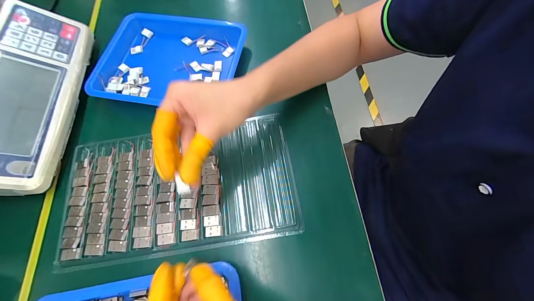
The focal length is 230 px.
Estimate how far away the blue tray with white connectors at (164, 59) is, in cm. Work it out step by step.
Opposite edges: (101, 55), (236, 67)
Actual size ≈ 21.2 cm
Size in pixels = √((236 − 101)² + (67 − 55)²) = 136 px
Distance = focal length × actual size ÷ size in pixels = 230 × 21.2 ÷ 136 = 35.9 cm
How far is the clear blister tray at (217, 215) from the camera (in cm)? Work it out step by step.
Opposite edges: (65, 209), (293, 173)
Actual size ≈ 29.3 cm
Size in pixels = √((293 − 65)² + (209 − 173)²) = 231 px
Distance = focal length × actual size ÷ size in pixels = 230 × 29.3 ÷ 231 = 29.2 cm
